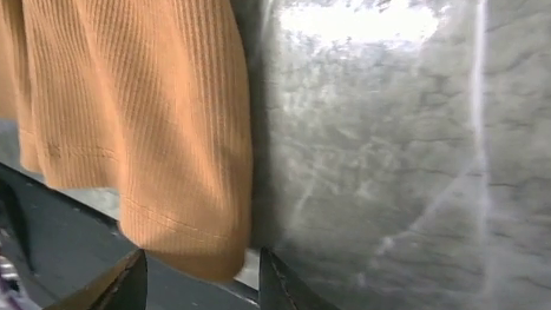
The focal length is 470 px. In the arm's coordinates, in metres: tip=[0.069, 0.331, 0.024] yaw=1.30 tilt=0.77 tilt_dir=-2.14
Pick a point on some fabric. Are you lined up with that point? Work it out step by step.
Fabric: at (94, 38)
Going straight down, the gripper lands at: (201, 264)
Gap right in the image ≈ -0.042 m
Gap up in the image ≈ 0.063 m
Image right, in the arm's axes = (cos(yaw), sin(yaw)) = (cos(1.30), sin(1.30)) = (0.267, 0.964)
Image up, in the arm's axes = (-sin(yaw), cos(yaw)) = (-0.964, 0.267)
Move = gap right × image right + gap up × image up = -0.042 × (0.267, 0.964) + 0.063 × (-0.964, 0.267) = (-0.072, -0.024) m
Target = tip + move = (0.069, 0.331) + (-0.072, -0.024) = (-0.003, 0.307) m
Length of the move = √((-0.072)² + (-0.024)²) = 0.076 m
Lined up (within 0.02 m)? 0.076 ≥ 0.02, so no
